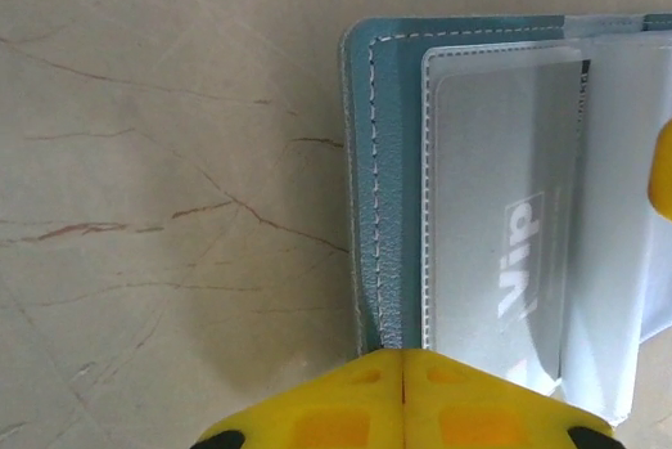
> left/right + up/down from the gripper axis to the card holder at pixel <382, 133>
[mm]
Left: 3 millimeters / up: 44 millimeters.
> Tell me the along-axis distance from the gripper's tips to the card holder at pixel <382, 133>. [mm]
8 millimeters.
